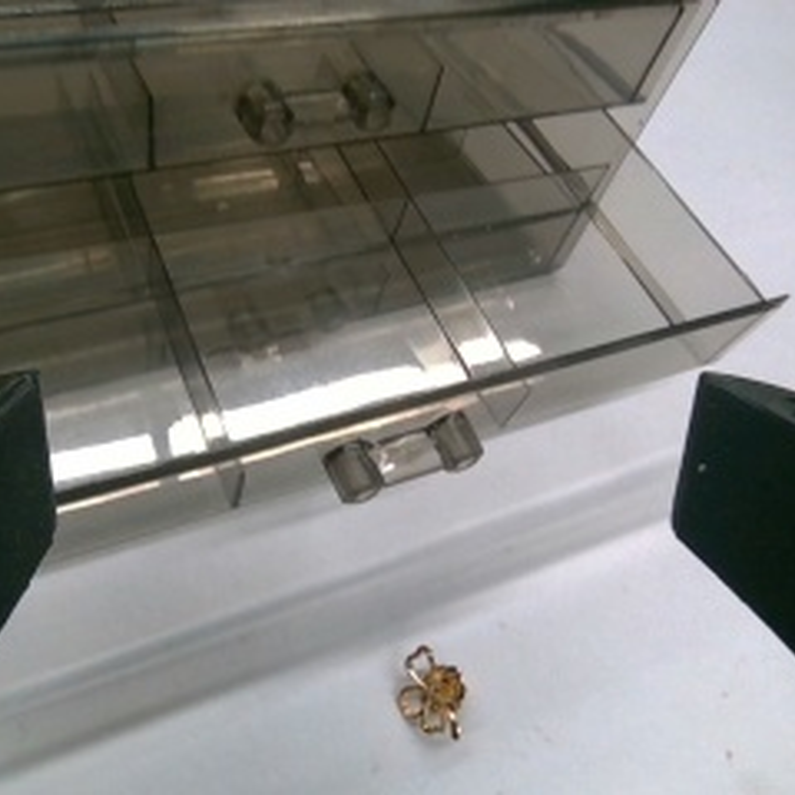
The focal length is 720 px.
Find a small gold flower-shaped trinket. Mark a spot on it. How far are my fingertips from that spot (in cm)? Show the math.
Where the fingertips would meet: at (379, 445), depth ≈ 11.4 cm
Small gold flower-shaped trinket: at (432, 690), depth ≈ 17.1 cm
Ahead = object depth − fingertip depth = 17.1 − 11.4 = 5.7 cm
Right of the fingertips ≈ 1.8 cm
Down from the fingertips ≈ 6.2 cm
Total distance = √(ahead² + right² + down²) = √(5.7² + 1.8² + 6.2²) = 8.6 cm
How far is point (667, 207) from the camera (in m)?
0.207
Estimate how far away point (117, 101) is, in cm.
14.5
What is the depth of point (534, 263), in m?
0.257
